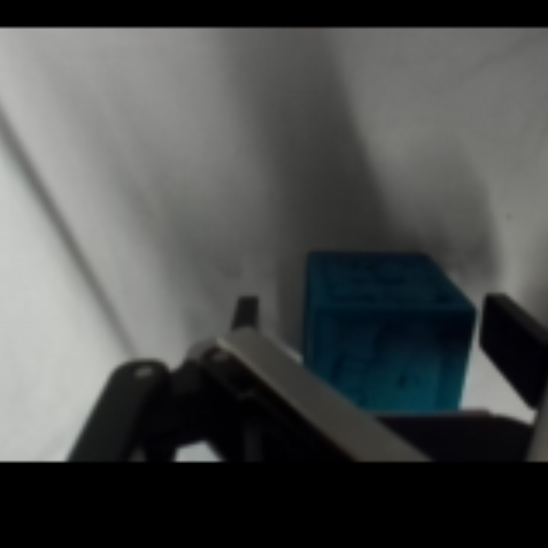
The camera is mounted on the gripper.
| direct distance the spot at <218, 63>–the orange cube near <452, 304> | No orange cube visible. |
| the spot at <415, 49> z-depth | 15cm. |
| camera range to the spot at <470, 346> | 15cm. |
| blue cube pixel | <387, 332> |
